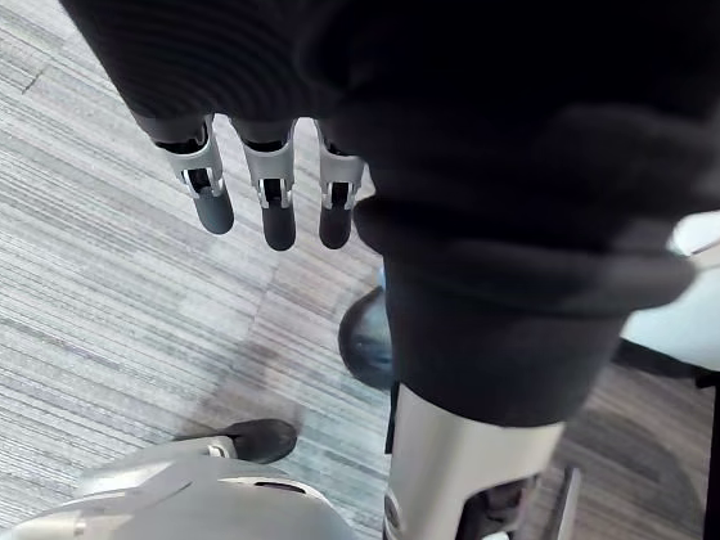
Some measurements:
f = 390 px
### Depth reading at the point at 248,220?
Approximately 60.4 cm.

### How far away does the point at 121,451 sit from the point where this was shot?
It's about 47.7 cm away.

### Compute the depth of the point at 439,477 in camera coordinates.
It's roughly 7.4 cm from the lens.

